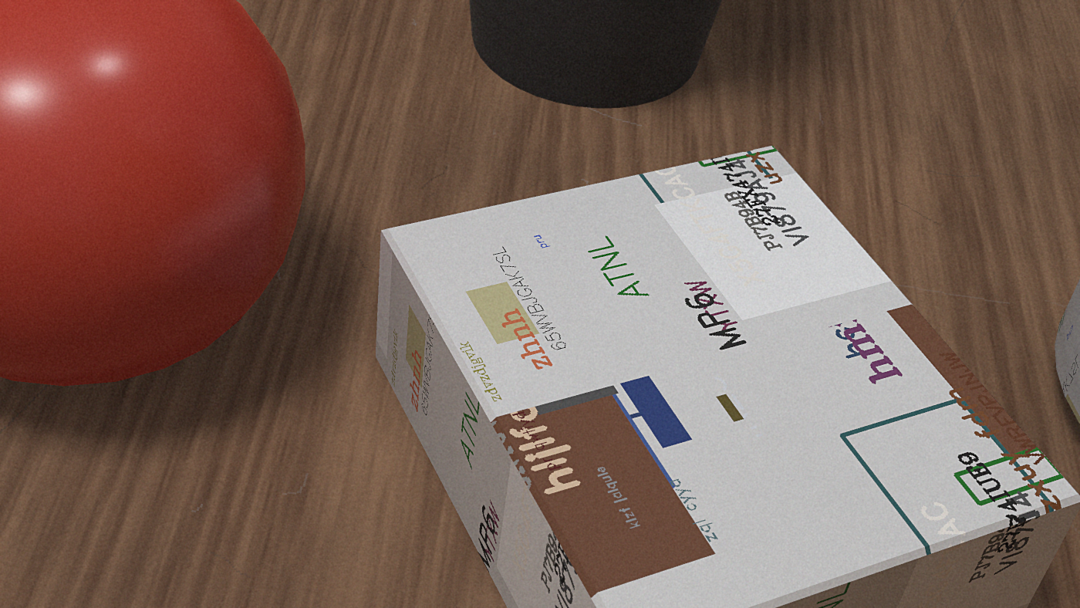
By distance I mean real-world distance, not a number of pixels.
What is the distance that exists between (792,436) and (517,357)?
0.040 meters

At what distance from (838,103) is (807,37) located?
0.080 ft

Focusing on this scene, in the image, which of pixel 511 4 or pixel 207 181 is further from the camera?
pixel 511 4

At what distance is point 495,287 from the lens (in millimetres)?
228

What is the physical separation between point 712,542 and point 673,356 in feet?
0.109

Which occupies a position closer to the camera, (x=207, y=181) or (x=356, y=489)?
(x=207, y=181)

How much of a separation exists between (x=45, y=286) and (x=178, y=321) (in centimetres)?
2.0

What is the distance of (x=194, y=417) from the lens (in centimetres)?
24.2

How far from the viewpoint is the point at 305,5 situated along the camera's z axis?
1.080ft

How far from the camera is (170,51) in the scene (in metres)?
0.211

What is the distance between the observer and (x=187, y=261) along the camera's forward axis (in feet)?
0.700

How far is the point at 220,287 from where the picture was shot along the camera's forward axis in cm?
22.1

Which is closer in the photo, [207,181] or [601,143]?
[207,181]

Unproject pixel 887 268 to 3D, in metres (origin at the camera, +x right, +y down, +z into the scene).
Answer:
(0.064, -0.006, 0.285)

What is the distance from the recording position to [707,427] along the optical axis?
0.212 m

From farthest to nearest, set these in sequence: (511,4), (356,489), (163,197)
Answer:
(511,4) > (356,489) > (163,197)

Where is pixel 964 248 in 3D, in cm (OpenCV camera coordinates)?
(8.0, -1.0, 29.2)

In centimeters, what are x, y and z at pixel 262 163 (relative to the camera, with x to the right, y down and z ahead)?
(-3.9, -2.0, 22.0)

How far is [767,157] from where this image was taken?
258mm

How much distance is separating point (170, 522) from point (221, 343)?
0.123ft

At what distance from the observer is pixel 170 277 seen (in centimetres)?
21.2

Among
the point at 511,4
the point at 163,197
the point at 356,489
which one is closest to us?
the point at 163,197
